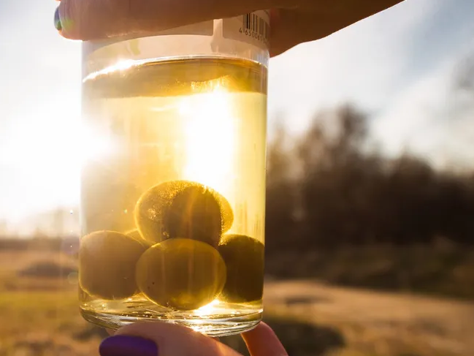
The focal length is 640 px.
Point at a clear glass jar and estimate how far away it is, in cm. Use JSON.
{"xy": [174, 177], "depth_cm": 20.1}
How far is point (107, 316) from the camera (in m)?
0.199
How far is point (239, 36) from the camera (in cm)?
19.4
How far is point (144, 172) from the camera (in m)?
0.205
